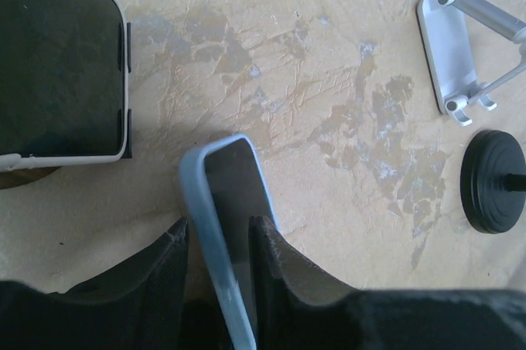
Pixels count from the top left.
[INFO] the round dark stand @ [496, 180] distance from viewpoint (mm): 341
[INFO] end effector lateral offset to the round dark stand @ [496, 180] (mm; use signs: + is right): +271
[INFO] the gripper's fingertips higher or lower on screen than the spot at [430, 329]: higher
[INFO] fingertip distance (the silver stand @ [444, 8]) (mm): 304
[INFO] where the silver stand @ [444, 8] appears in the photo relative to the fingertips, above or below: above
